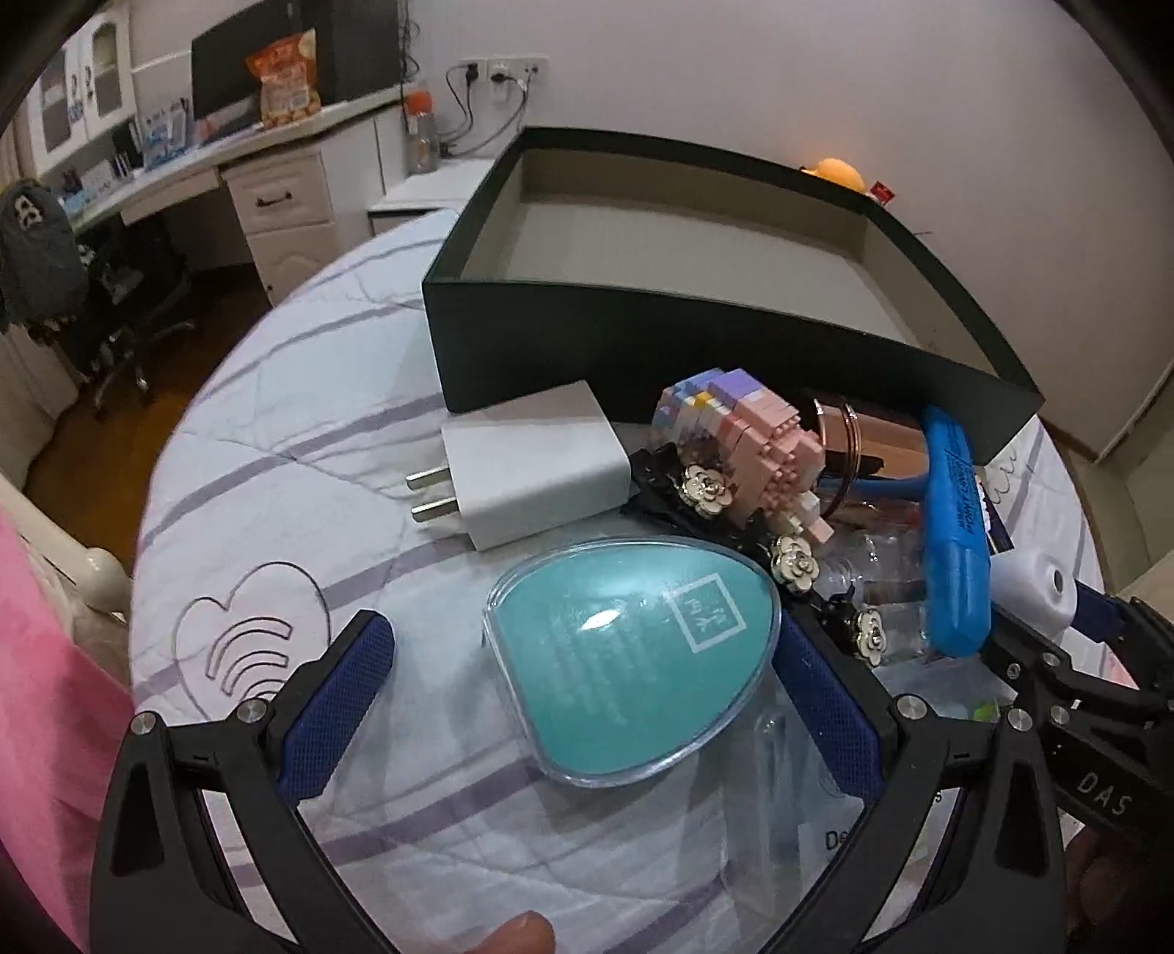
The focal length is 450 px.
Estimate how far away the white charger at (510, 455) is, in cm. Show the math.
Real size ≈ 4.1 cm
Edge pixels: (495, 405), (534, 533)
Size in the image = √((534 - 495)² + (533 - 405)²) = 134 px
Distance = focal length · real size / size in the image = 450 · 4.1 / 134 = 13.8 cm
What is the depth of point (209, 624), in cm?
10.3
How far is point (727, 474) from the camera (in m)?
0.116
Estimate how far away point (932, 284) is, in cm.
20.5
